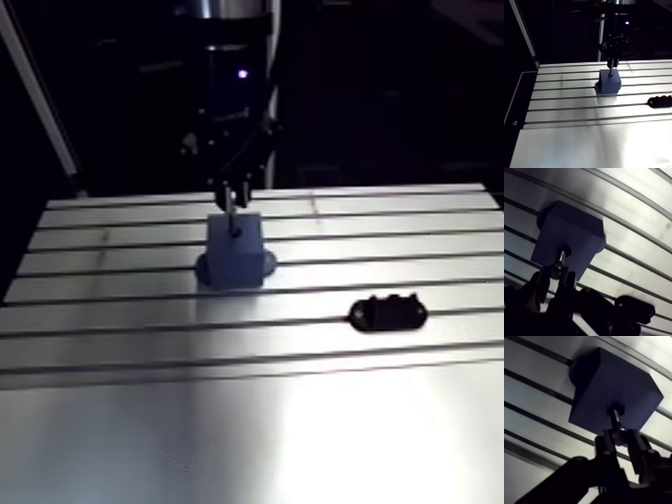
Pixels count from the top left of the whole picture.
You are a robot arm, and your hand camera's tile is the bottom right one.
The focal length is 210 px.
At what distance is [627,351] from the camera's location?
0.258 meters

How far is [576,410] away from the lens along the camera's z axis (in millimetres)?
219

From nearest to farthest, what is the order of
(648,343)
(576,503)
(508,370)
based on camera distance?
(576,503)
(648,343)
(508,370)

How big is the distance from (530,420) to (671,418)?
0.699ft

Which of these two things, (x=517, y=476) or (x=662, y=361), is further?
(x=517, y=476)

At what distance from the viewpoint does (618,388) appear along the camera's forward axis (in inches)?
8.07

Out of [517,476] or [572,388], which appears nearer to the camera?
[572,388]

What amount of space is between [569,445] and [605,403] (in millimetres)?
143

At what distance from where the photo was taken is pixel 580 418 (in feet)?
0.734

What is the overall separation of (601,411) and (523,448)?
185 mm

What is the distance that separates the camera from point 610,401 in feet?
0.697

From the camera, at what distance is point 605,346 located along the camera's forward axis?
0.251 m

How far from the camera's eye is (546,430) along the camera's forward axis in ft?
1.058

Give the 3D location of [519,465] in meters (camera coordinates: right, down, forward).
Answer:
(-0.119, 0.079, 0.348)

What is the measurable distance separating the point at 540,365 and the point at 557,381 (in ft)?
0.104

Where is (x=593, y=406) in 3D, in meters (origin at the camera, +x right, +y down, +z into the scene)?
(0.005, -0.013, 0.216)

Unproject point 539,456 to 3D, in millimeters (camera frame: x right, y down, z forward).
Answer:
(-82, 62, 353)

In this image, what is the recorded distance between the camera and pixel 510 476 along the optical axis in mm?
366

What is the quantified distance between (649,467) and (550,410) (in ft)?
0.684

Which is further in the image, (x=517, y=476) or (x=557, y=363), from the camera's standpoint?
(x=517, y=476)

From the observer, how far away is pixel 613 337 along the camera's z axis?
0.245 metres

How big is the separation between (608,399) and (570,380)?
0.240 feet

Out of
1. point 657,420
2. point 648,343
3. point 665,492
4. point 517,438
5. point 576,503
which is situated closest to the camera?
point 665,492
